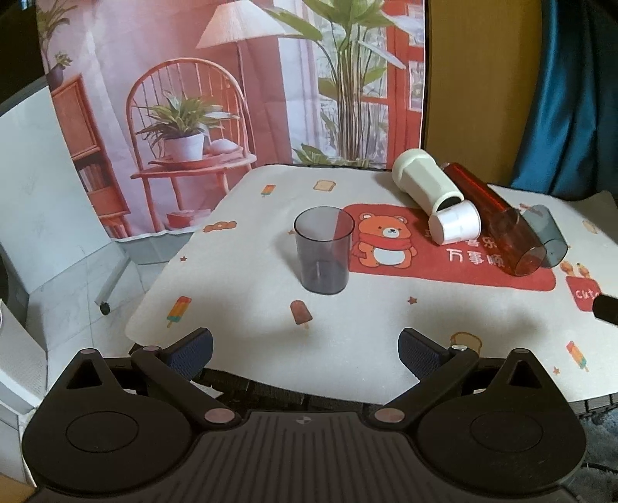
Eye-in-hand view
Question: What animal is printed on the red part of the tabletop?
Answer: Bear

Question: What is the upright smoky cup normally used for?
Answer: It is normally used for holding drinks.

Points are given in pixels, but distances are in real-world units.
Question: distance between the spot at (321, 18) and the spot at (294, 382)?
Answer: Best guess: 74 centimeters.

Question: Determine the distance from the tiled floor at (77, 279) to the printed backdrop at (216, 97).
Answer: Estimated: 119 centimeters.

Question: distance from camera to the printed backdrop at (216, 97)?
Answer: Looks like 66 centimeters.

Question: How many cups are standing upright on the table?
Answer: Just one

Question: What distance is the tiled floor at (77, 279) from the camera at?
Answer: 115 centimeters or so.

